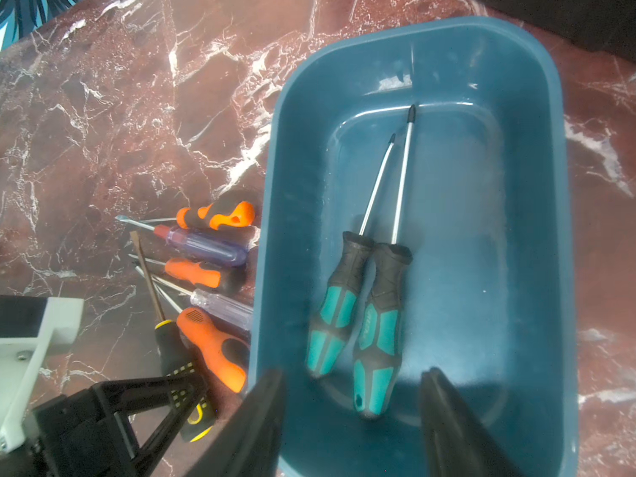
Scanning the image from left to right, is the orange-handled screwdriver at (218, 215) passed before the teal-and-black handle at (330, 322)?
Yes
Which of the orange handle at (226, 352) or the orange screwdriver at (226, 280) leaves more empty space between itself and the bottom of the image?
The orange screwdriver
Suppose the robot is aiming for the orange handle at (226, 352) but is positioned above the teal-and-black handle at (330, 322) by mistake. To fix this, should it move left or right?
Left
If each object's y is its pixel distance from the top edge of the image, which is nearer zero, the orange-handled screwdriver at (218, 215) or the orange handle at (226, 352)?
The orange-handled screwdriver
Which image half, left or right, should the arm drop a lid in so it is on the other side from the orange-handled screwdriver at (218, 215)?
Right
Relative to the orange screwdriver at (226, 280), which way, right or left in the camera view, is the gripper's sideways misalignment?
Right
